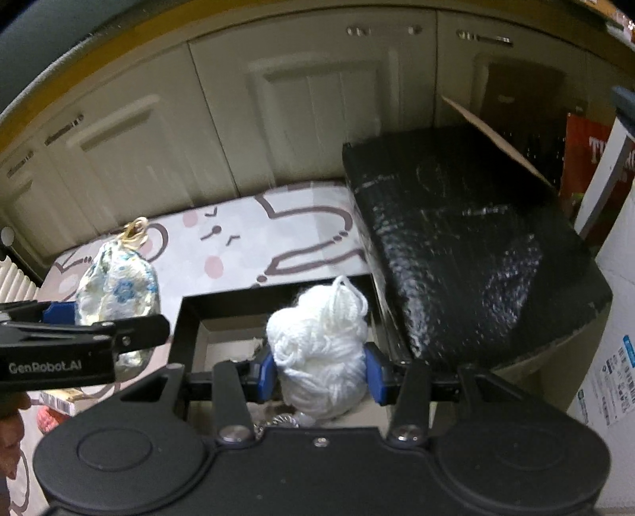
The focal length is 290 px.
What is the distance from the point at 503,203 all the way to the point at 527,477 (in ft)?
1.07

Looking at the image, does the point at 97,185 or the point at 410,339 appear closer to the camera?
the point at 410,339

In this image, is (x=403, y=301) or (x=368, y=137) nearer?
(x=403, y=301)

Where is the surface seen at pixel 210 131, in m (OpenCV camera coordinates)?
(-0.175, -0.223, 0.393)

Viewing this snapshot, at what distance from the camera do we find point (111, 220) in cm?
48.6

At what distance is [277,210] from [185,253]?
15.9 cm

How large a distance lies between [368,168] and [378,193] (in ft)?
0.19

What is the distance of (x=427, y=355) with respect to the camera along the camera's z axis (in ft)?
0.72

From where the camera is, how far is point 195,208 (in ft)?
1.64

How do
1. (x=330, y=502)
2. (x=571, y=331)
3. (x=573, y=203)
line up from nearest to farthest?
(x=330, y=502)
(x=571, y=331)
(x=573, y=203)

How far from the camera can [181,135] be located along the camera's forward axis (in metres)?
0.39

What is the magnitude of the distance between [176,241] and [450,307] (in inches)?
16.34

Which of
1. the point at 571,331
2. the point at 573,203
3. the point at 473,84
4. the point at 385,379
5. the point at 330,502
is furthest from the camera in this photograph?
the point at 473,84

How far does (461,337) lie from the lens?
22.0 cm

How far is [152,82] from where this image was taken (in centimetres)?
30.4

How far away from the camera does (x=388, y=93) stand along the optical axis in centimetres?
37.5

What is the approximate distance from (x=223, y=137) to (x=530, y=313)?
46.2cm

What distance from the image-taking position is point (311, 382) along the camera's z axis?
113mm

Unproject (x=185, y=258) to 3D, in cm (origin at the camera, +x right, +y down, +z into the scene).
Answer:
(-21.2, -2.9, 41.7)

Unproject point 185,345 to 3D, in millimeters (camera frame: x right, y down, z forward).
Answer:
(-140, 69, 272)

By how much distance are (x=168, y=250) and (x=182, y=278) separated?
0.08 m

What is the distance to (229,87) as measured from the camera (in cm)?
34.2

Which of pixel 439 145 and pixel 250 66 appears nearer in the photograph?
pixel 250 66
